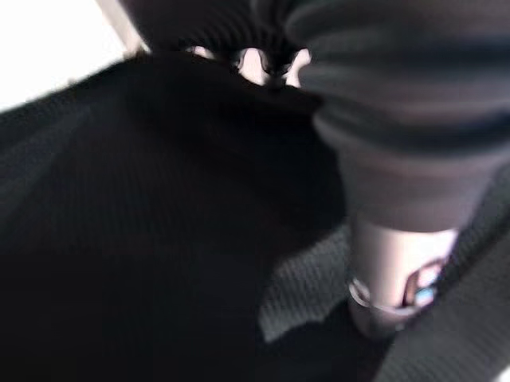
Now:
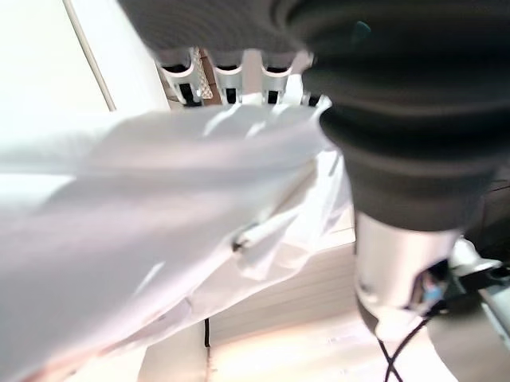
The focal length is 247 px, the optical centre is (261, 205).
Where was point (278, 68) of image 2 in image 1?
on the gripper
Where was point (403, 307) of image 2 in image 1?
moved
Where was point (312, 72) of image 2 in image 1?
on the gripper
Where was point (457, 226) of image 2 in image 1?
on the gripper
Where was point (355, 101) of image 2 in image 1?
on the gripper
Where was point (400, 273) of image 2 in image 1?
on the gripper
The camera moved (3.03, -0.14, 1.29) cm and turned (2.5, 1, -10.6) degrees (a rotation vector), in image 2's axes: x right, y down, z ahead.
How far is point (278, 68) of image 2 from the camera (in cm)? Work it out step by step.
Match in image 1: it moves with the camera, so can't triangulate
Depth by eye: about 10.6 cm
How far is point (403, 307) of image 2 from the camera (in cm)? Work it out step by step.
Match in image 1: it moved, so can't triangulate
Depth by eye: about 11.5 cm
